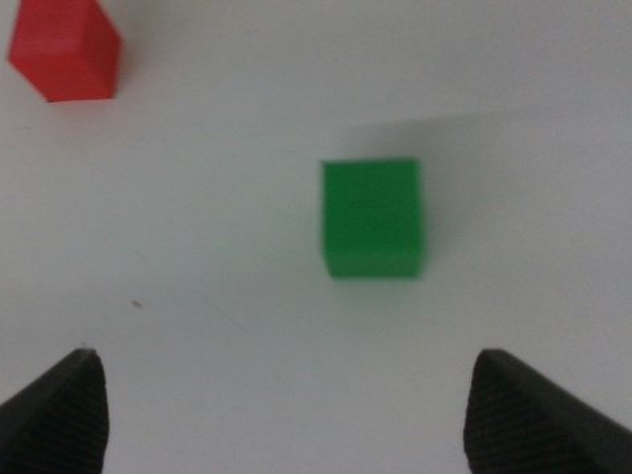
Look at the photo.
Given the green cube at 371,216, is the red cube at 66,49 left or right of it in the image?
Answer:
left
Would the robot find the green cube at 371,216 too wide for its fingers, which open to 26 millimeters? (Y/N)
Answer:
Y
in the photo, does the red cube at 66,49 have to go down or up to get to the green cube at 371,216?
Answer:
down
